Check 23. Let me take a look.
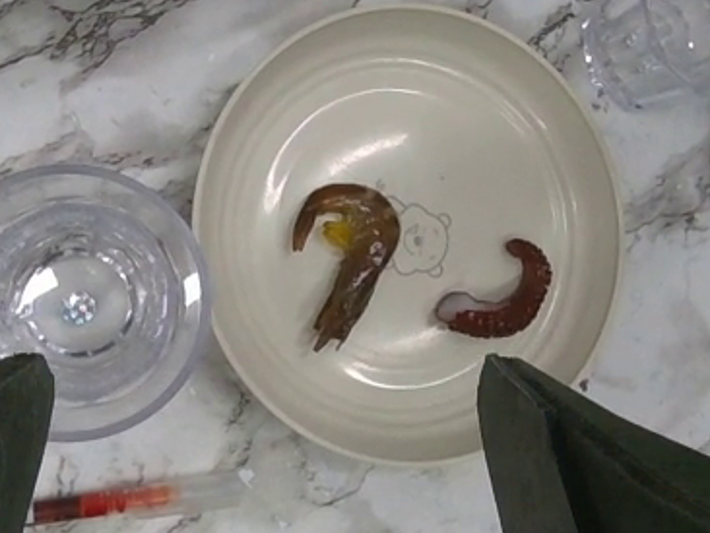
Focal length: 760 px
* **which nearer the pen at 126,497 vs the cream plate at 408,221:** the pen
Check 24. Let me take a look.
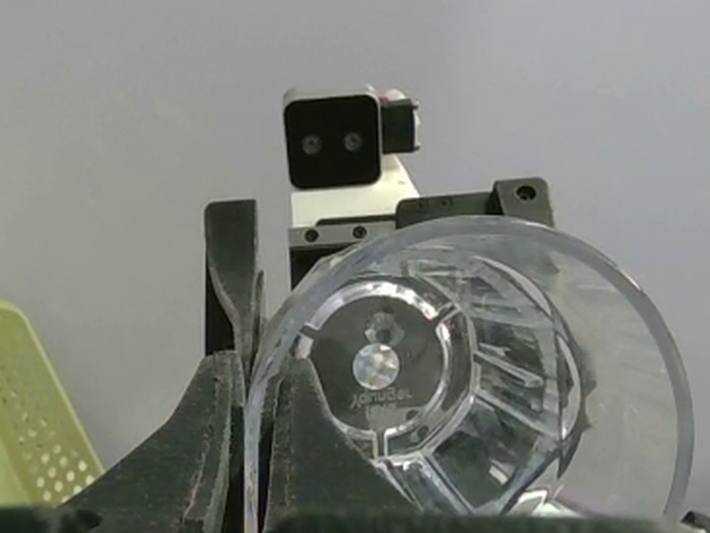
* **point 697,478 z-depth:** 77.5 cm
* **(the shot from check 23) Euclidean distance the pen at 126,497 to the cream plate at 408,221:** 17.0 cm
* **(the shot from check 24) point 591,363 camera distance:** 15.8 cm
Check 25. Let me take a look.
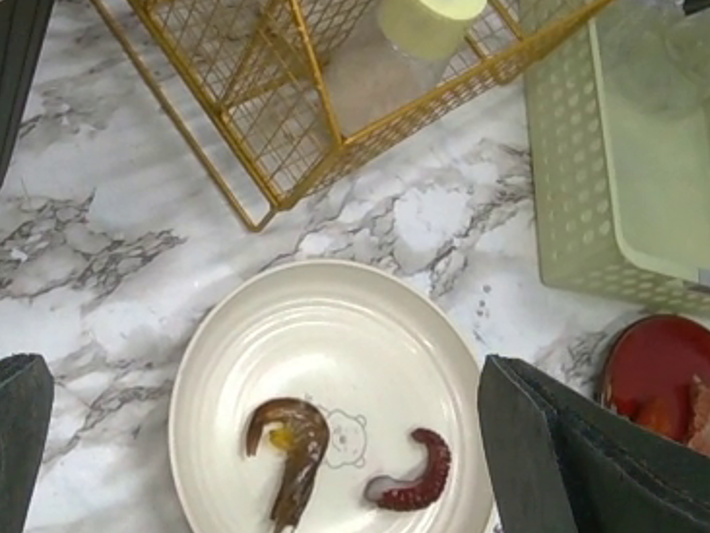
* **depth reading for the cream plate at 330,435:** 43.2 cm
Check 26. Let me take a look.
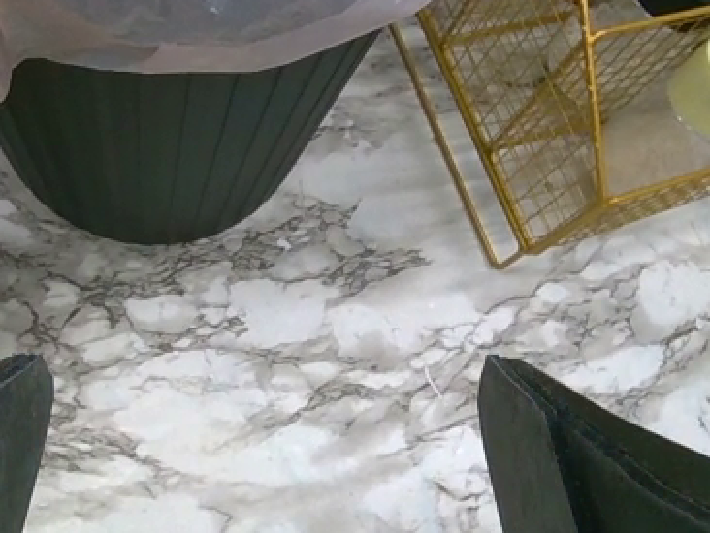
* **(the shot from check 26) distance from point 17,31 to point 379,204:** 30.1 cm
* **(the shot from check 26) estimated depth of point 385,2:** 19.2 cm
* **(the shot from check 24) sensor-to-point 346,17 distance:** 69.2 cm
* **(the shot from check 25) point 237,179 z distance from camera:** 46.5 cm
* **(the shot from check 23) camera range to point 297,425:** 30.7 cm
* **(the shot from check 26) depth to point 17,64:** 24.5 cm
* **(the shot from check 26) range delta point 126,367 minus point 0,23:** 21.4 cm
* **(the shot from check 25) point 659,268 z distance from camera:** 48.2 cm
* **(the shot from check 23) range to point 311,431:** 30.9 cm
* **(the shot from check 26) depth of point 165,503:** 39.3 cm
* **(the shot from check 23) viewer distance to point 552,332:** 36.3 cm
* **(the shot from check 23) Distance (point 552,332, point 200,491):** 17.6 cm
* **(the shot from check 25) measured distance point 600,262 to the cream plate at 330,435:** 20.7 cm
